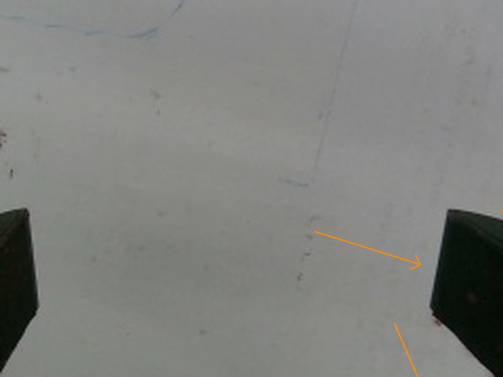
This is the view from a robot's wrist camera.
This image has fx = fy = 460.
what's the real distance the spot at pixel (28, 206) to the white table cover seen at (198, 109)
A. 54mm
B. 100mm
B. 100mm
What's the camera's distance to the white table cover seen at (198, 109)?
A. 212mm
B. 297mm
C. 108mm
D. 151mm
A. 212mm
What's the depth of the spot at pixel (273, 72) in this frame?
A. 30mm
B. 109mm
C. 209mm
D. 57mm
C. 209mm
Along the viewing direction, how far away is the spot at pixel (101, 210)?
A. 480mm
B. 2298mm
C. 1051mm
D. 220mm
D. 220mm
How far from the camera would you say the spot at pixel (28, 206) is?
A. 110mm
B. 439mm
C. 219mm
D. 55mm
C. 219mm
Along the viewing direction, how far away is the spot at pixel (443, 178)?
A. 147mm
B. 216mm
B. 216mm
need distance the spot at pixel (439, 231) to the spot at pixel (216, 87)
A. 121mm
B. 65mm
A. 121mm
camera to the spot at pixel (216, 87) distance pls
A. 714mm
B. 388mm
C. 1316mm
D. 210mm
D. 210mm
